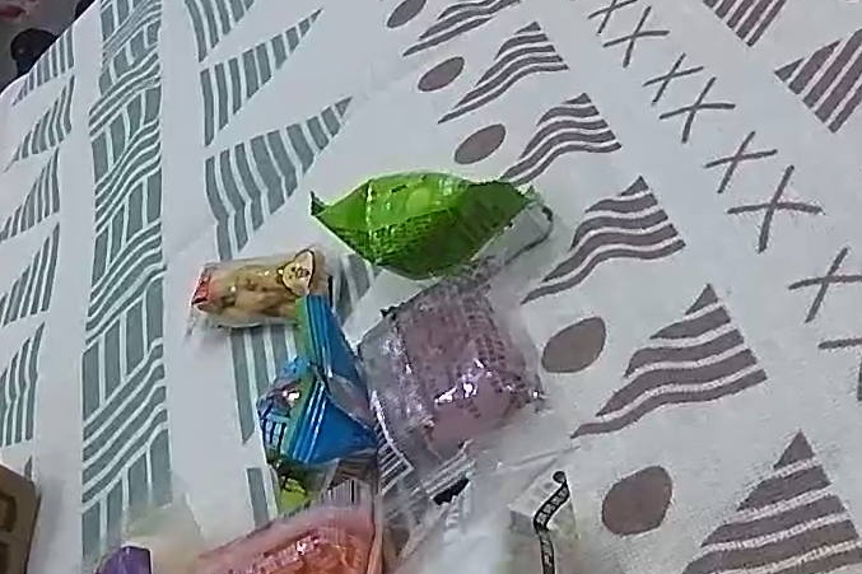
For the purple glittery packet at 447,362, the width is 4 centimeters.
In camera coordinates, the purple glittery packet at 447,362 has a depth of 22 centimeters.
